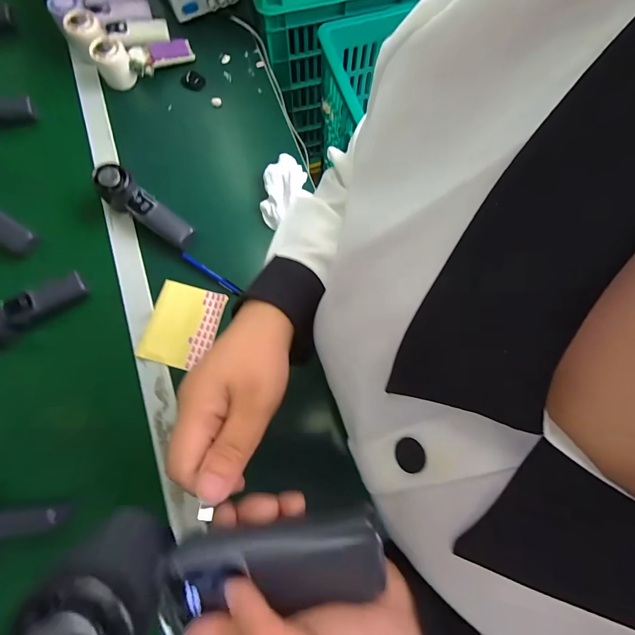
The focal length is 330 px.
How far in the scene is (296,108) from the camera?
770mm

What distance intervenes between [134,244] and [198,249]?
0.216m

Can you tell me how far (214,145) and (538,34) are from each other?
1.992 feet

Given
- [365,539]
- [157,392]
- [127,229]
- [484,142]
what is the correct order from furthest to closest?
[127,229]
[157,392]
[365,539]
[484,142]

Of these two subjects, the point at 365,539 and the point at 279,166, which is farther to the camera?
the point at 279,166

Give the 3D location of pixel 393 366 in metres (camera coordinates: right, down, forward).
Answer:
(0.043, 0.027, 0.183)

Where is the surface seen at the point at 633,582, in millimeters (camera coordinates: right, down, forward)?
(131, 110, 135)

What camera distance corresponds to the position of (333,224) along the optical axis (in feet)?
0.882

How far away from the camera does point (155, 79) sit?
1.958ft

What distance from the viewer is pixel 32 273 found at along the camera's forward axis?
504mm

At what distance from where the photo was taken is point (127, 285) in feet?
1.614

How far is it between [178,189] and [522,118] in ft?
2.166

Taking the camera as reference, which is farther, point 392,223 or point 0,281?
point 0,281

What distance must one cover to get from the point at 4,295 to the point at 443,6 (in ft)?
2.072

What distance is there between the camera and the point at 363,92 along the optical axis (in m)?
0.705

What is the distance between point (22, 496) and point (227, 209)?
576mm

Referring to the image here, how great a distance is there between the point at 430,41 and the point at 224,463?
214 millimetres

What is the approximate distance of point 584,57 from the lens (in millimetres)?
119

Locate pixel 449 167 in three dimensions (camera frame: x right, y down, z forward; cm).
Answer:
(6.1, -7.0, 15.3)

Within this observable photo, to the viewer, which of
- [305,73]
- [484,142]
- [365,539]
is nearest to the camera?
[484,142]

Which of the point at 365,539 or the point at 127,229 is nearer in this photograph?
the point at 365,539

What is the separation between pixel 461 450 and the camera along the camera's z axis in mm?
169

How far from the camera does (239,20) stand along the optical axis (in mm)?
630
